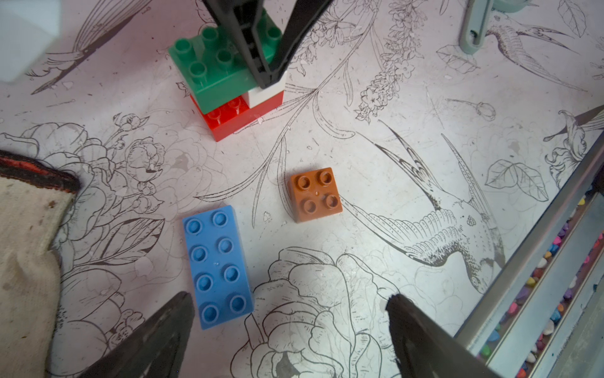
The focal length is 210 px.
[request] Please report the left/right offset of the pale teal dustpan handle located at (470, 43) from the gripper.
[reply] Compared with the fingertips, the pale teal dustpan handle located at (470, 43) sits off to the side by 19 centimeters right.
[request] How much does the wrist need to advance for the fingertips to be even with the pale teal dustpan handle located at (470, 43)?
[reply] The forward offset of the pale teal dustpan handle located at (470, 43) from the gripper's fingertips along the tool axis is 20 centimeters.
[request] Figure out if the end effector must move up or down in its own image frame to point at the pale teal dustpan handle located at (470, 43).
[reply] In the gripper's camera frame, the direction toward the pale teal dustpan handle located at (470, 43) is up.
